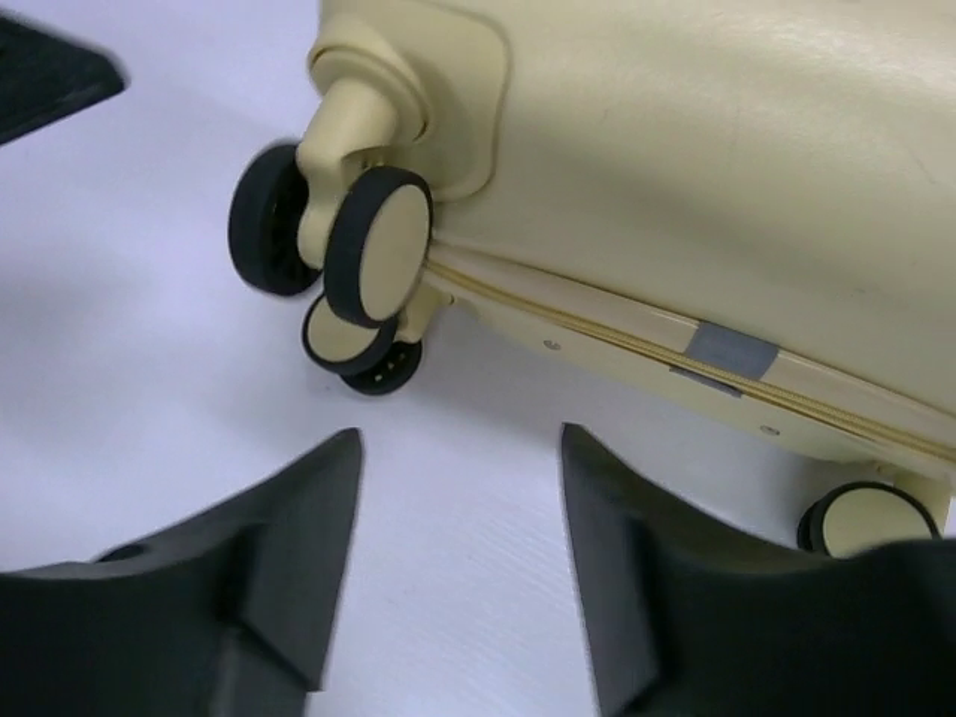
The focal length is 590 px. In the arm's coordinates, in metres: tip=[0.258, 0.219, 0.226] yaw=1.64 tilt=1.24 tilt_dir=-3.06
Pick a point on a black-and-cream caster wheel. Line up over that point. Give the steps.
Black-and-cream caster wheel: at (861, 516)
Going straight down, the gripper lands at: (482, 521)
Error right in the image ≈ 0.198 m
Error up in the image ≈ -0.003 m
Image right, in the arm's axes = (cos(yaw), sin(yaw)) = (cos(1.64), sin(1.64)) = (-0.069, 0.998)
Image up, in the arm's axes = (-sin(yaw), cos(yaw)) = (-0.998, -0.069)
Move = error right × image right + error up × image up = 0.198 × (-0.069, 0.998) + (-0.003) × (-0.998, -0.069) = (-0.011, 0.198) m
Goal = tip + move = (0.258, 0.219) + (-0.011, 0.198) = (0.247, 0.417) m
Distance to move = √((-0.011)² + 0.198²) = 0.198 m
Lined up already (within 0.02 m)? 0.198 ≥ 0.02, so no
